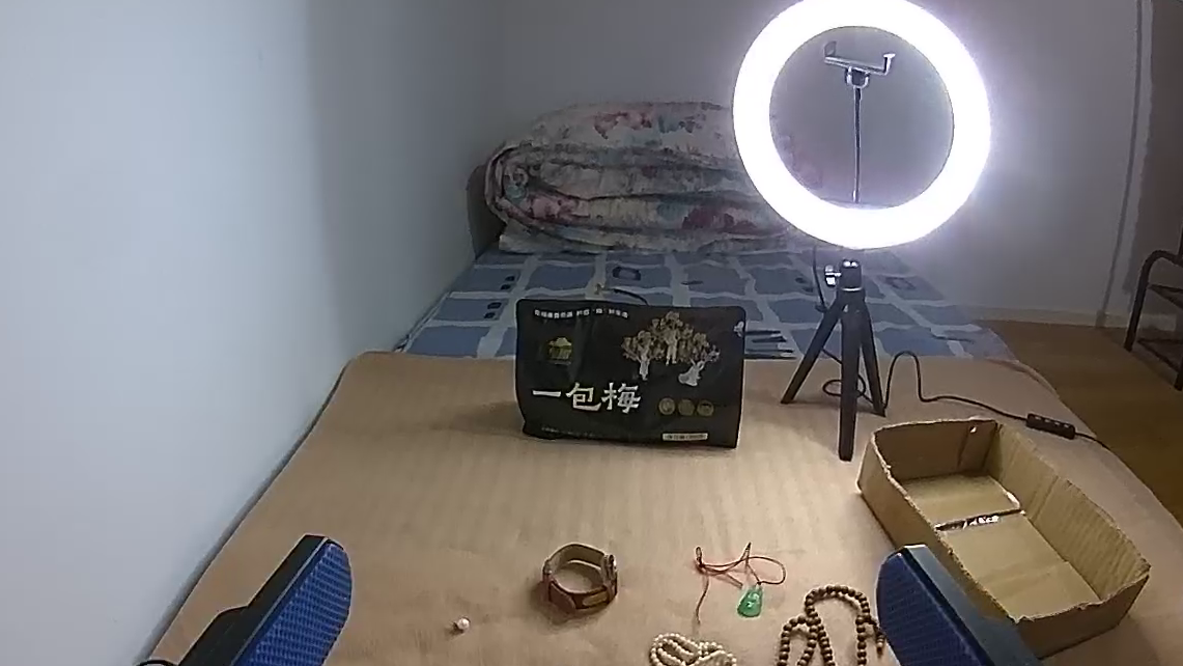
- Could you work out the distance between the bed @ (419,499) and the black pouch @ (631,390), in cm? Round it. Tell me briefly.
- Straight-line distance, the bed @ (419,499) to the black pouch @ (631,390): 24 centimetres.
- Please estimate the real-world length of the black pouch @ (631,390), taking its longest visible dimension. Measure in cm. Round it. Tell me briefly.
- A ruler laid along the black pouch @ (631,390) would read about 23 centimetres.
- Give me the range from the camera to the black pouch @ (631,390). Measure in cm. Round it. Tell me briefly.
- The range from the camera to the black pouch @ (631,390) is 65 centimetres.
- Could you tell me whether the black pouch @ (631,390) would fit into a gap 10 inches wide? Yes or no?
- Yes.
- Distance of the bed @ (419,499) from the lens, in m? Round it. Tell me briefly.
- The depth of the bed @ (419,499) is 0.57 metres.
